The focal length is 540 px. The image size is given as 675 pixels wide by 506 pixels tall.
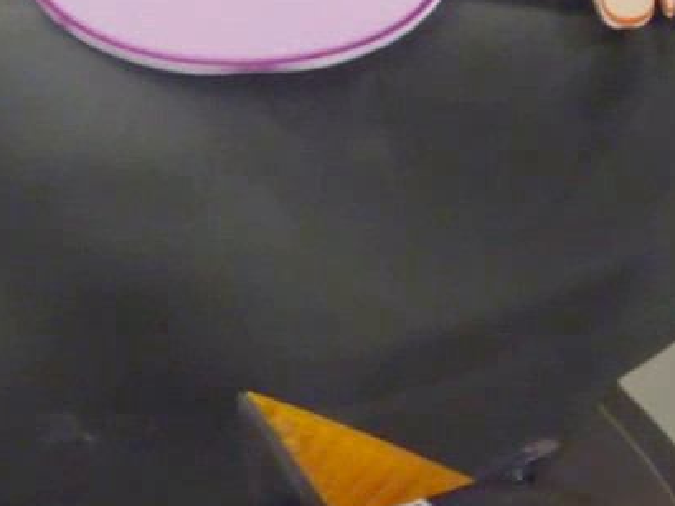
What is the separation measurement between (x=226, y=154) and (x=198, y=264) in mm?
90

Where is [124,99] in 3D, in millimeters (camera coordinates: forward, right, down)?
(278, -118, -101)

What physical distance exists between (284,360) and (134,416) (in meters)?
0.135

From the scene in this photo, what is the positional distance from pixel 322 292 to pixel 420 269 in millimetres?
81

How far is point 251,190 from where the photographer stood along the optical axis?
1.115 feet

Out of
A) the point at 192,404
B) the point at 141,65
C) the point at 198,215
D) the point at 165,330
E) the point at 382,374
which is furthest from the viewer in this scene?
the point at 382,374

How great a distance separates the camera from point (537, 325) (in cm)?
51.7

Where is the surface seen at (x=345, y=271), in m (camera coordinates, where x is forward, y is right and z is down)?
(0.403, 0.007, 0.015)

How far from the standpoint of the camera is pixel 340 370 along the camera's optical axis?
0.463 m

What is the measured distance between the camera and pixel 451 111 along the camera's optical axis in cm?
35.7

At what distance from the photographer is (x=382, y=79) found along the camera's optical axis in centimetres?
32.7

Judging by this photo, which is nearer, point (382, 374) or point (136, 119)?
point (136, 119)

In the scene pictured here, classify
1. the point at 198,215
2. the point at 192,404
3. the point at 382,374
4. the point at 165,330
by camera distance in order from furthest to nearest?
1. the point at 382,374
2. the point at 192,404
3. the point at 165,330
4. the point at 198,215

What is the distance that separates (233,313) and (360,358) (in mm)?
132

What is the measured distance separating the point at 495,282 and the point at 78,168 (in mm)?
356

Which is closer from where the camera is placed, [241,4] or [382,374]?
[241,4]

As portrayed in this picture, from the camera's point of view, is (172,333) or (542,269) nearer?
(172,333)

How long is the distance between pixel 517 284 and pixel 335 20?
30.8 cm

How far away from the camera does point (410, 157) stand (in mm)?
367

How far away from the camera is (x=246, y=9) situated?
0.898ft

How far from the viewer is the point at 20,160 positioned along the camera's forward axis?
10.68 inches

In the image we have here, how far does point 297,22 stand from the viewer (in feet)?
0.946

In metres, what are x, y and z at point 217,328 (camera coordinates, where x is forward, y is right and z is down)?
(0.394, -0.087, 0.065)
